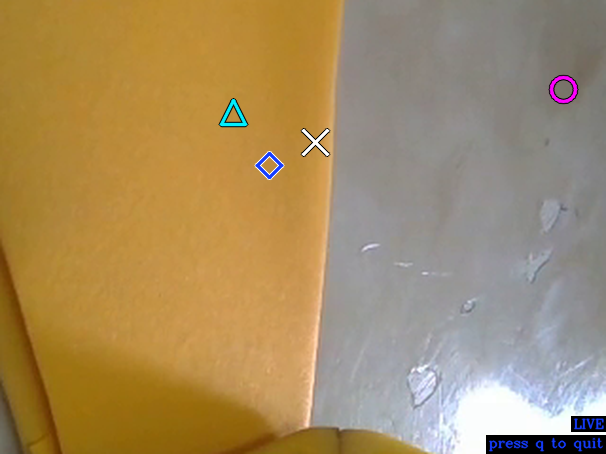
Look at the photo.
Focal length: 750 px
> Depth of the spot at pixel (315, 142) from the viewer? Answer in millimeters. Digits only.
91
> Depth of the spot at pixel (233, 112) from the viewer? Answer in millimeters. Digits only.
81
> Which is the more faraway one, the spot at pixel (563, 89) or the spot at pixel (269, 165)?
spot at pixel (563, 89)
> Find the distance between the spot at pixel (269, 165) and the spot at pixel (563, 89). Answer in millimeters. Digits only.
81
